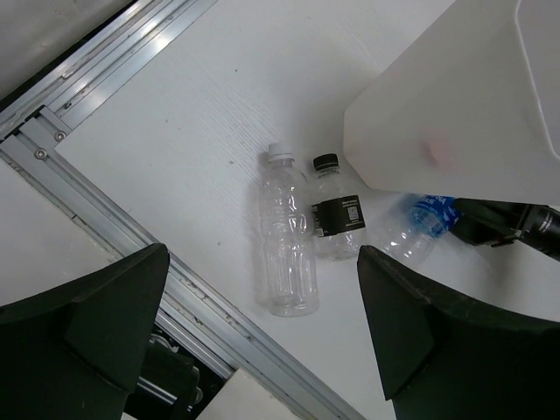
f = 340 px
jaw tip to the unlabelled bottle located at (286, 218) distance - 0.26 m
